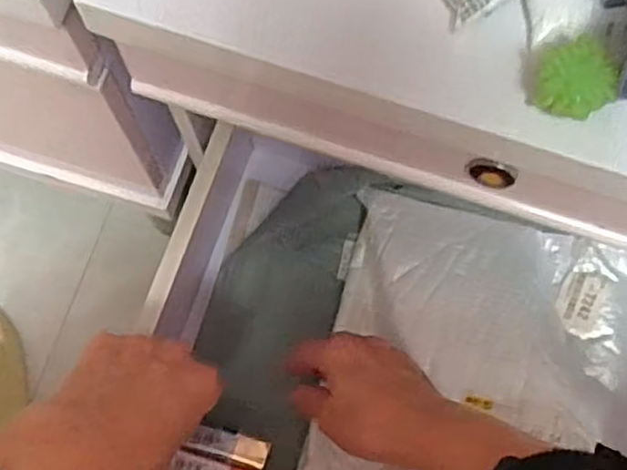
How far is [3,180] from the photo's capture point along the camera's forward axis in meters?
0.701

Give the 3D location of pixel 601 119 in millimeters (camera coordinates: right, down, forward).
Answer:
(133, -52, 325)

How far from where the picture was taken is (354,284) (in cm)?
52.1

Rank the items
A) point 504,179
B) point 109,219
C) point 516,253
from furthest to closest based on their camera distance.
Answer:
1. point 109,219
2. point 516,253
3. point 504,179

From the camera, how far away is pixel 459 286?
18.93 inches

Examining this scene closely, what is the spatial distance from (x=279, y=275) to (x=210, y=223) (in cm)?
7.4

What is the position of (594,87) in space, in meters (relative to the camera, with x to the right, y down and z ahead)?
(0.115, -0.059, 0.289)

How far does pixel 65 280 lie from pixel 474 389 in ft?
1.342

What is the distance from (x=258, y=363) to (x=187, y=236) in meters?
0.110

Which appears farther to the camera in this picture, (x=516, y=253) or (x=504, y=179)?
(x=516, y=253)

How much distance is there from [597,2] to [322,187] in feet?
0.808

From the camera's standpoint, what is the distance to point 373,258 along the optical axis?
1.678ft

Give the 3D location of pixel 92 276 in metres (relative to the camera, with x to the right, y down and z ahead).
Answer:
(-0.210, 0.042, 0.680)

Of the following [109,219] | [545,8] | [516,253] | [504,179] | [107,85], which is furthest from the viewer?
[109,219]

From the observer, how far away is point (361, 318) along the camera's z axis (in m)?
0.508

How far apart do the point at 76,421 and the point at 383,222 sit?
0.275m

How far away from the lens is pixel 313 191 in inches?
20.43

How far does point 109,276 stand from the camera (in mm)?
686

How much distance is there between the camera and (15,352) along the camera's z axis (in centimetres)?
63.0

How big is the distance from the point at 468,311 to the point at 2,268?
45.1 centimetres

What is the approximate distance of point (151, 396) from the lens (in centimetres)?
33.8

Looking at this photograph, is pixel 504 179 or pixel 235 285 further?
pixel 235 285

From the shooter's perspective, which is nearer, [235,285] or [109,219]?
[235,285]
